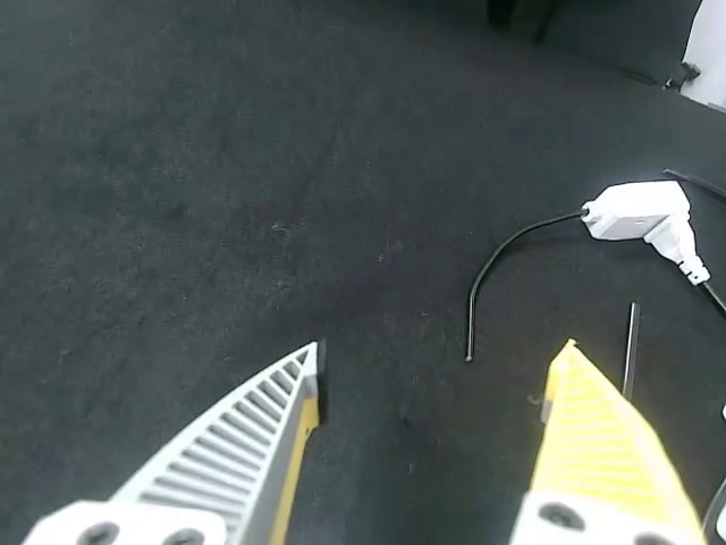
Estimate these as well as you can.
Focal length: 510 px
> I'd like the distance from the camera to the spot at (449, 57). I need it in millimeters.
370 mm
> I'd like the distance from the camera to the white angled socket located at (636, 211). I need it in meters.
0.283 m
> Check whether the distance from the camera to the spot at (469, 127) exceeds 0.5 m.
no
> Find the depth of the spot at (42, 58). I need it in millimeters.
292 mm
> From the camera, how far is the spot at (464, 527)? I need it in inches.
7.8 in
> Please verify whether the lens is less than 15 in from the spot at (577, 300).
yes
